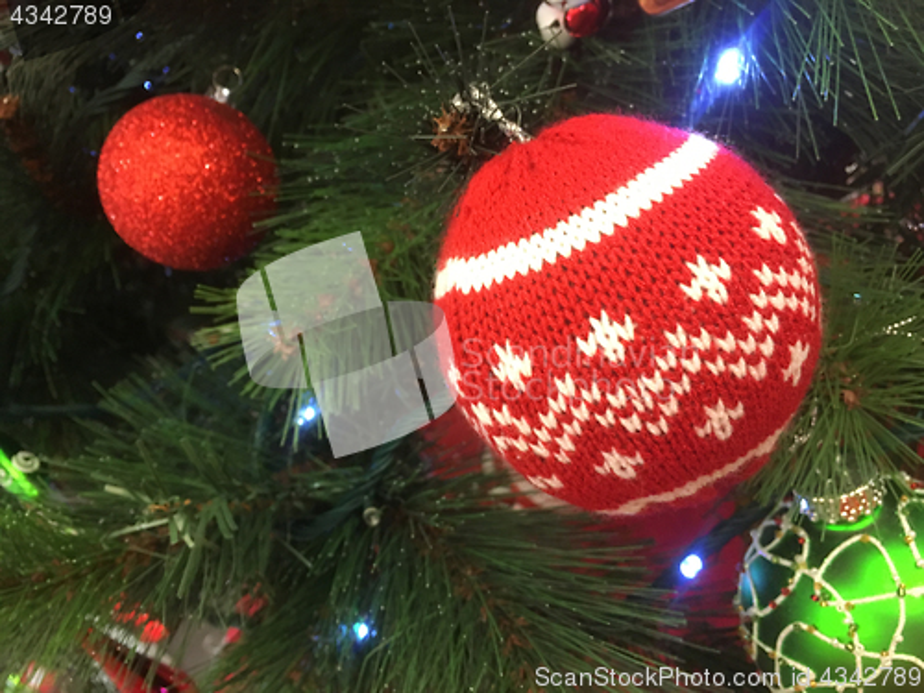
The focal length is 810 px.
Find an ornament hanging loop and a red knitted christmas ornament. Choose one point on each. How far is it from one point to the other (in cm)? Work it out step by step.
Ornament hanging loop: at (488, 111), depth: about 21.6 cm
Red knitted christmas ornament: at (627, 315), depth: about 18.1 cm
Gap in the image plane: about 6.3 cm
Depth gap = 21.6 - 18.1 = 3.5 cm
Total distance = sqrt(gap in the image plane^2 + depth gap^2) = sqrt(6.3^2 + 3.5^2) = 7.2 cm
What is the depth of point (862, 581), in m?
0.247
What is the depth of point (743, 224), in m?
0.189
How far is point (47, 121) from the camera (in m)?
0.289
